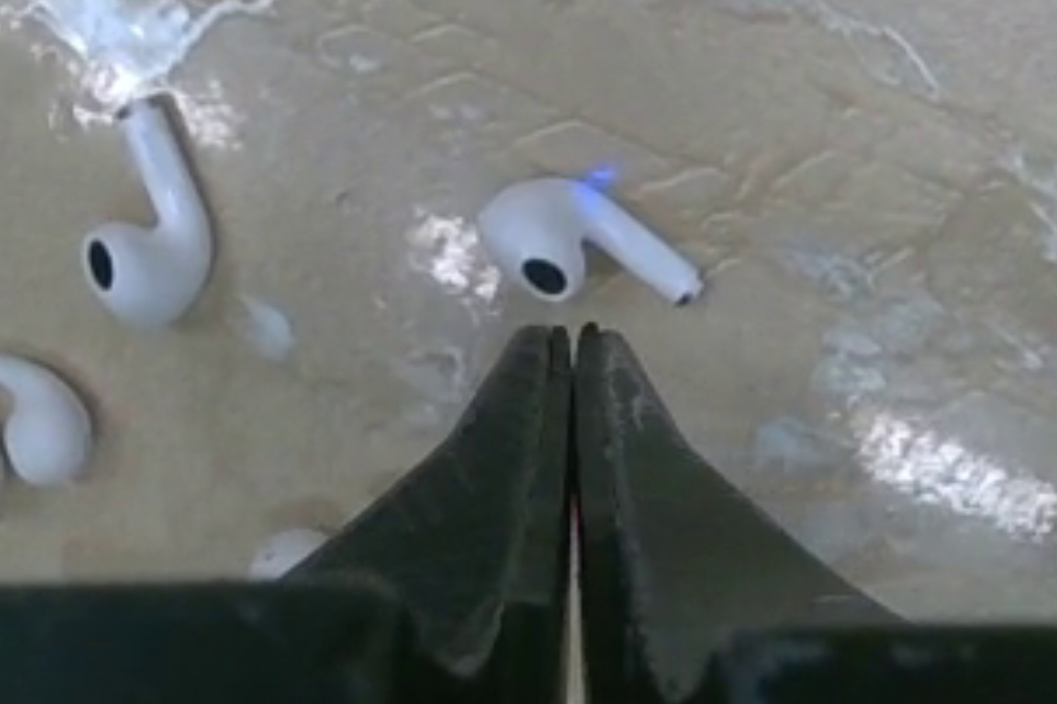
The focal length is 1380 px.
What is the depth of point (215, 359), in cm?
20.3
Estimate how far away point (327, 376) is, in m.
0.202
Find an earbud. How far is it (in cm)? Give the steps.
Pixel: (540, 225)
Edges: (484, 241), (666, 241)
Apparent size = 666 - 484 = 182 px
Physical size ≈ 2.6 cm
Distance from the camera = focal length × physical size / apparent size = 1380 × 2.6 / 182 = 19.7 cm
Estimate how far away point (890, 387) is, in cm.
19.7
